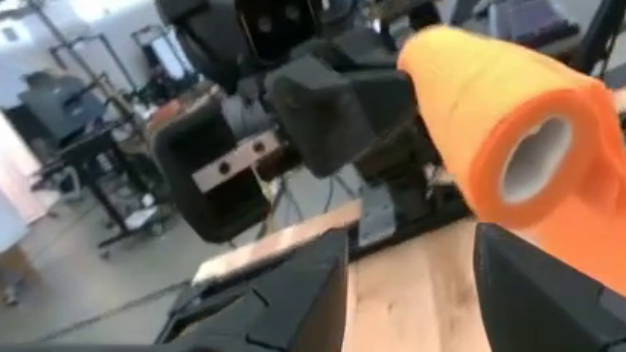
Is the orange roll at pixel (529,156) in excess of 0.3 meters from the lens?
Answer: No
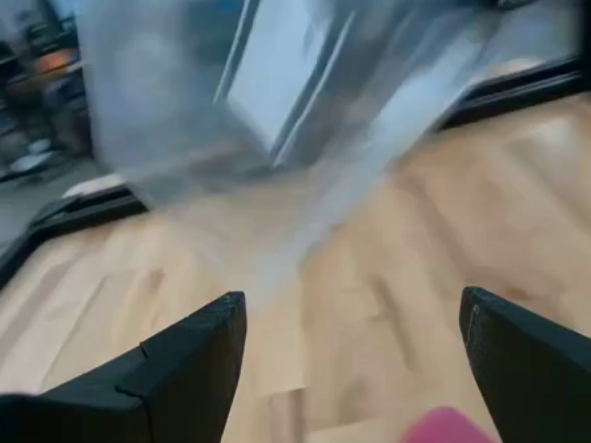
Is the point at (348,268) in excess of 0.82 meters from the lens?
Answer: No
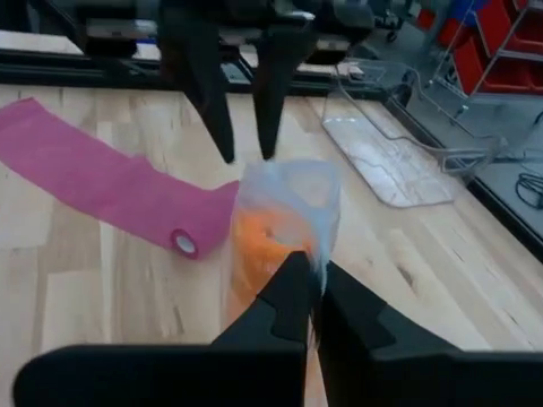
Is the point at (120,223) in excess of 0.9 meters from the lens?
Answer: No
